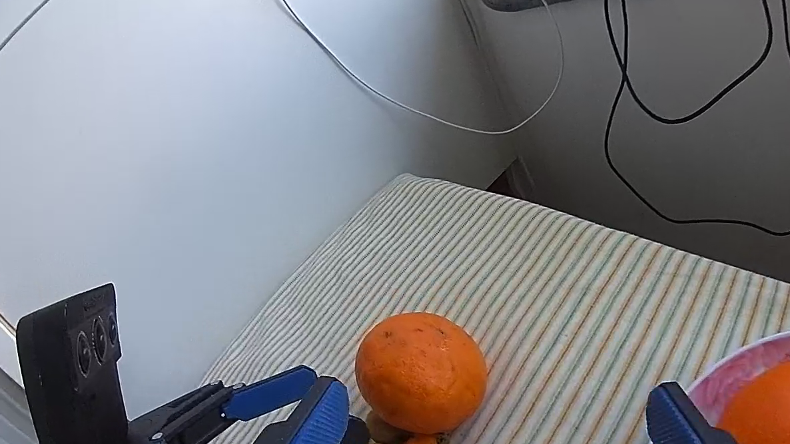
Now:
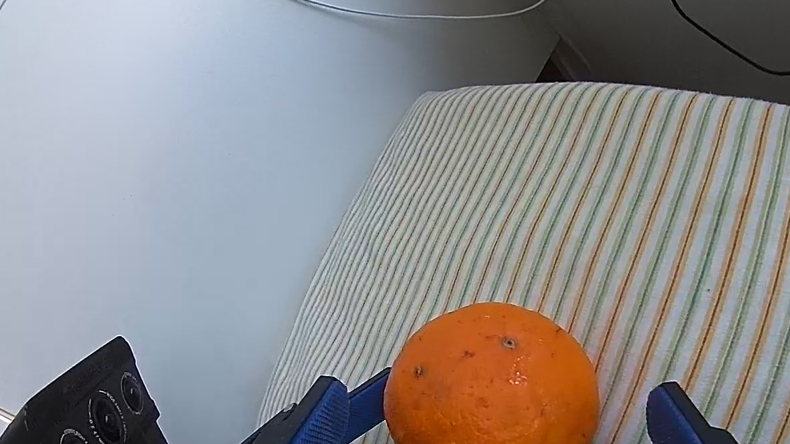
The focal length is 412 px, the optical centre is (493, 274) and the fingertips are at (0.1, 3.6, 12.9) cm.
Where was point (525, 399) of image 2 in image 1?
[451, 358]
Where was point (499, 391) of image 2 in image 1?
[438, 350]
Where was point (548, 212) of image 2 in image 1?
[479, 274]
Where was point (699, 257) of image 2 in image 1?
[564, 317]
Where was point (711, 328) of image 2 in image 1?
[563, 356]
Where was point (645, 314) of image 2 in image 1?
[525, 343]
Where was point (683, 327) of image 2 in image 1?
[547, 353]
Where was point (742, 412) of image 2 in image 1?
[576, 404]
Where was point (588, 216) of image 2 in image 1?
[504, 281]
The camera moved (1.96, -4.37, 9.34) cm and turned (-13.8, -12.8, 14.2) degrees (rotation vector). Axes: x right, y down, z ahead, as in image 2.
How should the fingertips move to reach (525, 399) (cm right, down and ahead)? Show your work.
Match in image 1: (451, 358)
Lens distortion: small
With the camera's turn undone = (451, 358) rotated by (13.8, 12.8, -14.2) degrees = (552, 255)
Parallax in y = 255 - 399 = -144 px
Pixels from centre = 255 - 274 = -19 px
Depth = (focal length · move down - pixels from centre · move ahead) / parallax = (412 · (-4.37) - (-19) · 9.34) / (-144) = (-1800.44 - (-177.46)) / (-144) = -1622.98 / (-144) = 11.3 cm
Right of the camera = (x - centre x) · depth / focal length = (525 - 493) · 11.3 / 412 = 0.9 cm
Down from the camera = (y - centre y) · depth / focal length = (399 - 274) · 11.3 / 412 = 3.4 cm
Offset = (right, down, depth) - fingertips = (0.9, 3.4, 11.3) - (0.1, 3.6, 12.9) = (0.8, -0.2, -1.6) cm
Between the fingers? yes
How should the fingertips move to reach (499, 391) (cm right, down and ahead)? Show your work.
Match in image 1: (438, 350)
Lens distortion: small
With the camera's turn undone = (438, 350) rotated by (13.8, 12.8, -14.2) degrees = (538, 250)
Parallax in y = 250 - 391 = -141 px
Pixels from centre = 250 - 274 = -24 px
Depth = (focal length · move down - pixels from centre · move ahead) / parallax = (412 · (-4.37) - (-24) · 9.34) / (-141) = (-1800.44 - (-224.16)) / (-141) = -1576.28 / (-141) = 11.2 cm
Right of the camera = (x - centre x) · depth / focal length = (499 - 493) · 11.2 / 412 = 0.2 cm
Down from the camera = (y - centre y) · depth / focal length = (391 - 274) · 11.2 / 412 = 3.2 cm
Offset = (right, down, depth) - fingertips = (0.2, 3.2, 11.2) - (0.1, 3.6, 12.9) = (0.1, -0.4, -1.7) cm
Between the fingers? yes
